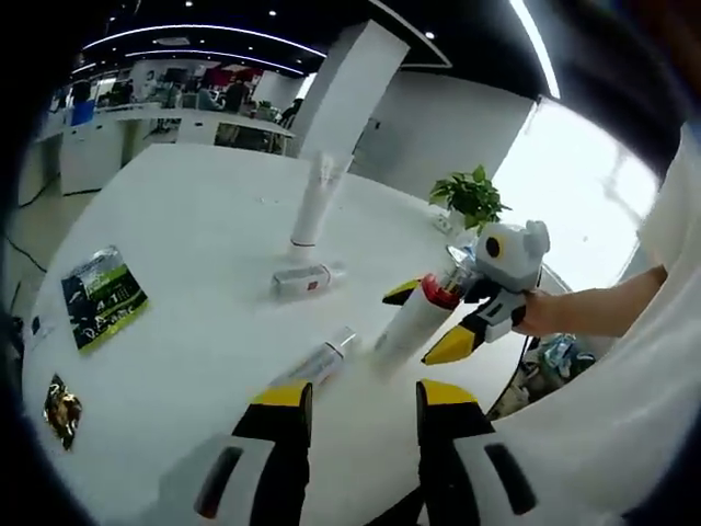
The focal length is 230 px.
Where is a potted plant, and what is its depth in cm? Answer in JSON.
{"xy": [471, 196], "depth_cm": 91.7}
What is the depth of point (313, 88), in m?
2.147
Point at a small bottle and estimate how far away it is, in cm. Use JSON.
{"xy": [296, 282], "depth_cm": 29.5}
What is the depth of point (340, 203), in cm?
68.9
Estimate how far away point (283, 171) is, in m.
0.740
